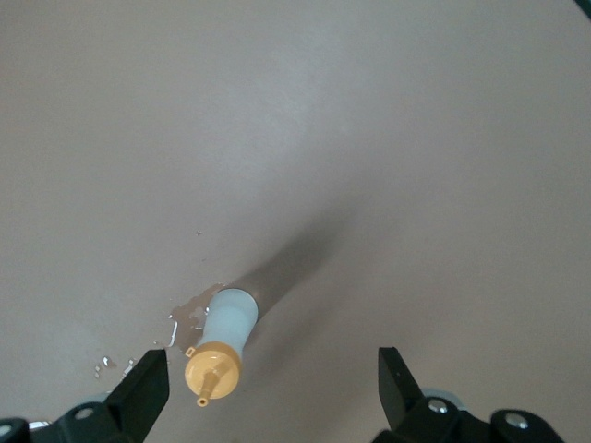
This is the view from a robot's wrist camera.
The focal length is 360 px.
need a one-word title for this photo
Spill
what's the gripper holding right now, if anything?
Nothing
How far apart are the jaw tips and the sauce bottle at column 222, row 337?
About 24.2 centimeters
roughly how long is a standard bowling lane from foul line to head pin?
It's 60 feet, or about 18.3 metres, from the foul line to the head pin.
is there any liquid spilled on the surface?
Yes, a small puddle and drops
